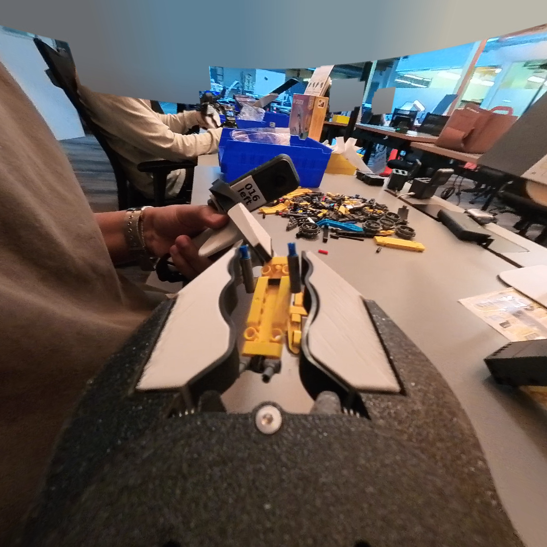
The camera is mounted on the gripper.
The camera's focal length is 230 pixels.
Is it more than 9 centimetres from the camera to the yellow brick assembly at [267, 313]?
yes
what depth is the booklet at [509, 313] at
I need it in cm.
Its depth is about 31.2 centimetres.
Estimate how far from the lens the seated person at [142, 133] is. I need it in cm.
It's 84.4 centimetres away.
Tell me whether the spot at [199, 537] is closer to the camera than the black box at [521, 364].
yes
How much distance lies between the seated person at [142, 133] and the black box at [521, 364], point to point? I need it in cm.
The distance is about 112.1 centimetres.
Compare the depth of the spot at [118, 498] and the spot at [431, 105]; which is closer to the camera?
Looks like the spot at [118, 498].
